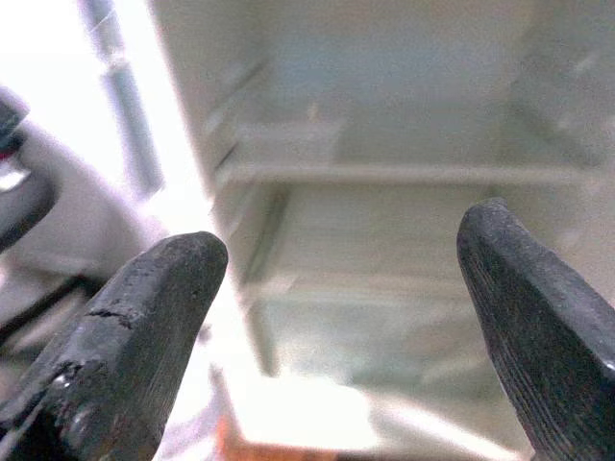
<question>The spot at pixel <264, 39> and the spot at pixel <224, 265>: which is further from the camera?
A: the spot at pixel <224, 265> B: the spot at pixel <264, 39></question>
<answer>B</answer>
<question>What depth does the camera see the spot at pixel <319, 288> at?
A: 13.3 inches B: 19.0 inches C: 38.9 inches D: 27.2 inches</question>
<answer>B</answer>
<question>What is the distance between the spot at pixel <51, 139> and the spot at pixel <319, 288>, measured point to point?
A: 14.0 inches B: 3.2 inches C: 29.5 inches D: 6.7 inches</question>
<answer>C</answer>
